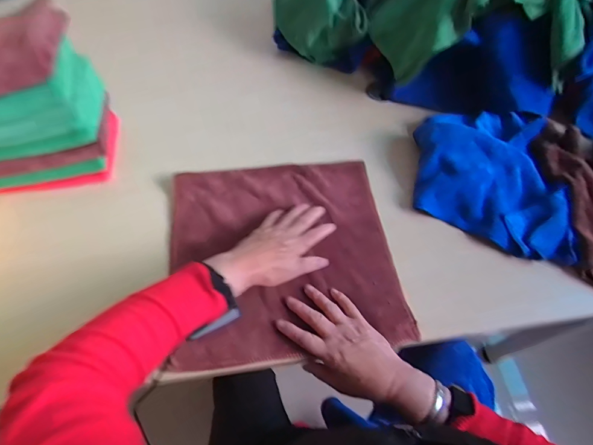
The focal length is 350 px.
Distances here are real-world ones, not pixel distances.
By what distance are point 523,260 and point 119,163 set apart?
0.710 meters

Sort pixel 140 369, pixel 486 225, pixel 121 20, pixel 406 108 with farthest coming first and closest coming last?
pixel 121 20
pixel 406 108
pixel 486 225
pixel 140 369

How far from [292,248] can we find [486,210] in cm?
32.8

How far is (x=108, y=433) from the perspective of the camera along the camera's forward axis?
246 mm

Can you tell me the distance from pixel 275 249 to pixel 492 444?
0.989ft

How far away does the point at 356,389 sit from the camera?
428mm

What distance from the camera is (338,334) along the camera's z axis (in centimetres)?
44.6

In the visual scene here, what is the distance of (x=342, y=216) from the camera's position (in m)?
0.561

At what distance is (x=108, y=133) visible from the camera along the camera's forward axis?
0.596 m

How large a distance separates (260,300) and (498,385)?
0.590 metres

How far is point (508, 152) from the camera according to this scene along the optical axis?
0.606 meters

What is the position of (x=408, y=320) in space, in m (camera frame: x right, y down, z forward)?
(0.152, 0.133, 0.479)

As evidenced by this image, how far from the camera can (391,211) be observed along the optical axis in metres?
0.582

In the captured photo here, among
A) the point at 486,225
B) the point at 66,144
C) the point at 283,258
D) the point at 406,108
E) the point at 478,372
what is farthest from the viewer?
the point at 406,108

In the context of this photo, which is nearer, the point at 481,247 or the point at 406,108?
the point at 481,247

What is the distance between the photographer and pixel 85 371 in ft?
0.902

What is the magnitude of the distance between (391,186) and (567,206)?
28.7 cm

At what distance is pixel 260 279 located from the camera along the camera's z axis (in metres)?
0.435

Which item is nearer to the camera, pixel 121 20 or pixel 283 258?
pixel 283 258

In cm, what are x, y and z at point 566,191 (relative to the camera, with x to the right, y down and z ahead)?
(45.1, -5.1, 59.0)

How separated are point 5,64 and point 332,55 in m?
0.564

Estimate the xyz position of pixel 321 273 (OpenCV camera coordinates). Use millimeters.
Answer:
(37, 74, 514)
